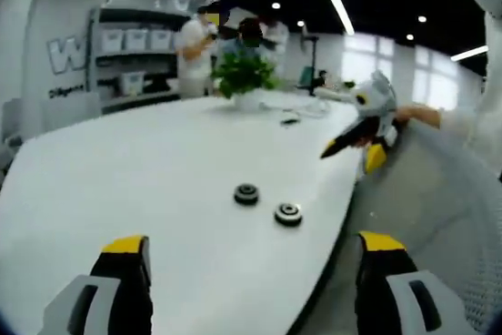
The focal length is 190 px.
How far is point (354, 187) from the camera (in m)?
0.386
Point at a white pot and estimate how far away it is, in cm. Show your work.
Pixel: (247, 101)
Opposite edges: (235, 100), (260, 100)
Span in the image = 260 - 235 = 25 px
True span ≈ 13.2 cm
Distance from the camera = focal length * true span / span in the image = 190 * 13.2 / 25 = 100.3 cm
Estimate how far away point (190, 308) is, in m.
0.139
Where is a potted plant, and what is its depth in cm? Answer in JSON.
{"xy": [243, 74], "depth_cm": 88.7}
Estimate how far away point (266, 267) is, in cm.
20.0
